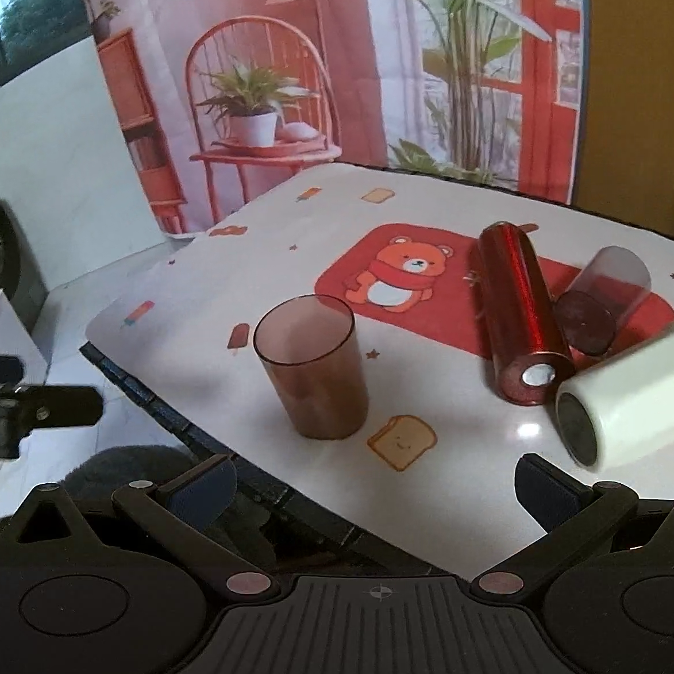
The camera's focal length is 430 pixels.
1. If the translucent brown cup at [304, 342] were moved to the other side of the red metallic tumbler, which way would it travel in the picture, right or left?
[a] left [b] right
b
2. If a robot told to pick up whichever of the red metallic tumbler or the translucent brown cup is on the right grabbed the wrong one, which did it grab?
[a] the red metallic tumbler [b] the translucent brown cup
b
